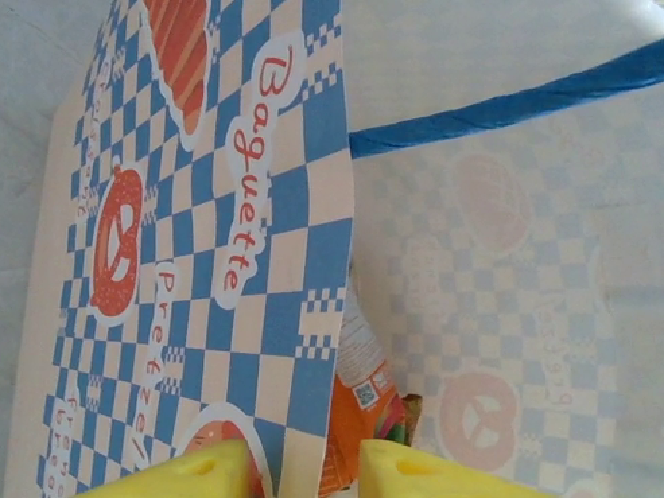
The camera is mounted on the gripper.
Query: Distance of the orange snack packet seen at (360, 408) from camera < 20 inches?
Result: yes
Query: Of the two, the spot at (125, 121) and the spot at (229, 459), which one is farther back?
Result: spot at (125, 121)
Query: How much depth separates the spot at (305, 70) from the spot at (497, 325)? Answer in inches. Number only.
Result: 7.2
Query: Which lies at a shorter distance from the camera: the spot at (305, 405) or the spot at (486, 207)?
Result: spot at (305, 405)
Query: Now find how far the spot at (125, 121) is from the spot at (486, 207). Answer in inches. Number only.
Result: 7.6
